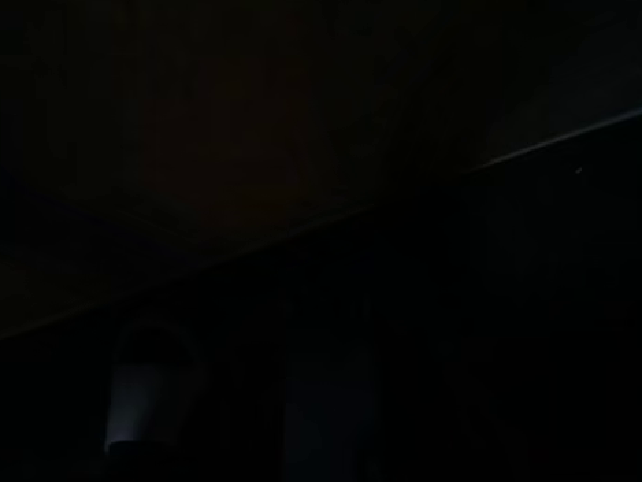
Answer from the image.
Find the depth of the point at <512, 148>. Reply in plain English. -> Close to 0.563 metres.
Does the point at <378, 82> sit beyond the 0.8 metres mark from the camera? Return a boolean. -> false
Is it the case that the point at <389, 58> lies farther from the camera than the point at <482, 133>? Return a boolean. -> false
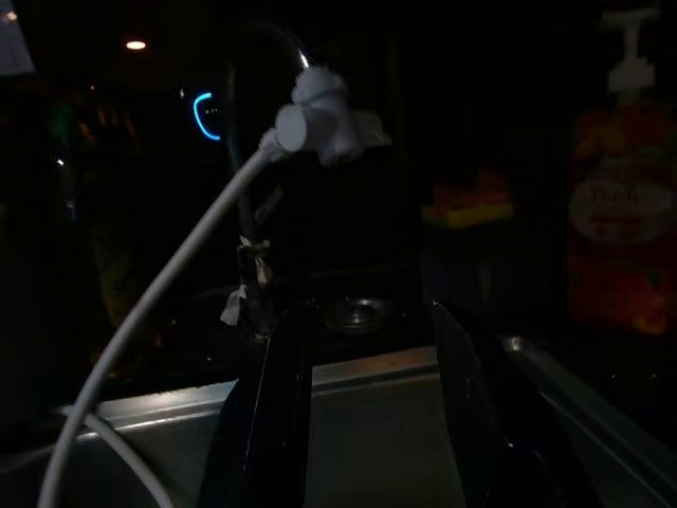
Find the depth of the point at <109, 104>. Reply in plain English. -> Close to 0.466 metres.
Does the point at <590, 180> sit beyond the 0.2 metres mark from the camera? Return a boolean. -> true
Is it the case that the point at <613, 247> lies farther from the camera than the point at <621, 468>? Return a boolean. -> true
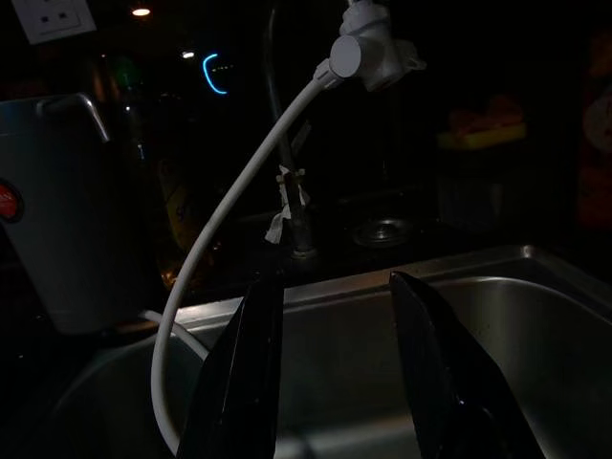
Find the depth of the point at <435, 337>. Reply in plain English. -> Close to 0.077 metres.
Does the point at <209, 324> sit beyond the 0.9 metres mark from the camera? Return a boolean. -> false
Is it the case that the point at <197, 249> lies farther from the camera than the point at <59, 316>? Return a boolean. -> false
